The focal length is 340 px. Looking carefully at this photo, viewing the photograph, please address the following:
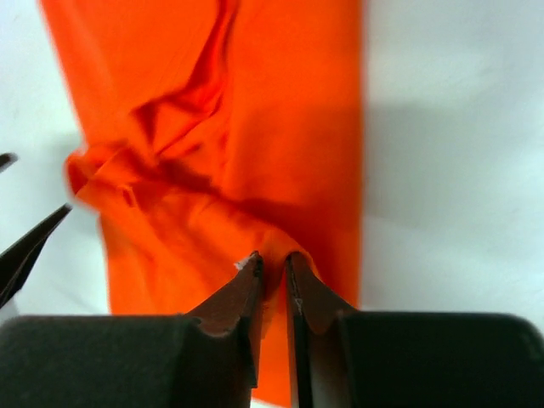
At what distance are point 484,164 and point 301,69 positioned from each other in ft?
0.285

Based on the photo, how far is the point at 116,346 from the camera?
33mm

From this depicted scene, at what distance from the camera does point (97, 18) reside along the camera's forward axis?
206 millimetres

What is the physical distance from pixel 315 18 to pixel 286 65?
23mm

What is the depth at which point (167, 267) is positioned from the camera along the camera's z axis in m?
0.225

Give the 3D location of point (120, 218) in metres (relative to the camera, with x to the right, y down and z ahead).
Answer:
(-0.102, 0.008, 0.224)

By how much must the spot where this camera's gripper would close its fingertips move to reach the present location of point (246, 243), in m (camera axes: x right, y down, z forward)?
(-0.012, -0.004, 0.021)

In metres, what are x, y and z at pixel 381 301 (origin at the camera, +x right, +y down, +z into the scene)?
(0.057, 0.051, 0.178)

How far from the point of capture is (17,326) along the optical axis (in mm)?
35

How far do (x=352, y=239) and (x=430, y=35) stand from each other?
0.095 metres

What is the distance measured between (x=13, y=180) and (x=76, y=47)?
25.5 cm

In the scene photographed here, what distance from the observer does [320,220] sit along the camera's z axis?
0.170 m

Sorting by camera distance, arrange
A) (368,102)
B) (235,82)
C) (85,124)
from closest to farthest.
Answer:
(368,102), (235,82), (85,124)

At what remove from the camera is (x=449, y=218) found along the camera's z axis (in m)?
0.144

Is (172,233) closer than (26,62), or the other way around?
(172,233)

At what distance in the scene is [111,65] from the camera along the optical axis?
21.0 cm

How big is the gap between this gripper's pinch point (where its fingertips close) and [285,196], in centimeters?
3.8

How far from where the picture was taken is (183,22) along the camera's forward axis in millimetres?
171

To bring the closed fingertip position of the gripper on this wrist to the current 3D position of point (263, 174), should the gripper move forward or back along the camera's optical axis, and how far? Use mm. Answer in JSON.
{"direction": "forward", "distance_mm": 26}

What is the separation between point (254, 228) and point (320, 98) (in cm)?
7.1

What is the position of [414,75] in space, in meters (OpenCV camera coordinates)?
(0.056, -0.052, 0.132)

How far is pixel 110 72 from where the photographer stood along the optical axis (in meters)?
0.212

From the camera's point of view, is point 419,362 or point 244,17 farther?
point 244,17

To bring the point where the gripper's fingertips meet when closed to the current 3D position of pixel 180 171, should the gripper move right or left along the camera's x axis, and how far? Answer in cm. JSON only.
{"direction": "left", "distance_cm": 5.5}

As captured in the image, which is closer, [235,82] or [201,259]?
[235,82]

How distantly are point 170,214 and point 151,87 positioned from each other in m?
0.074

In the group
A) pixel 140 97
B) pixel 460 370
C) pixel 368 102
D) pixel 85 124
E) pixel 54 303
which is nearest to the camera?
pixel 460 370
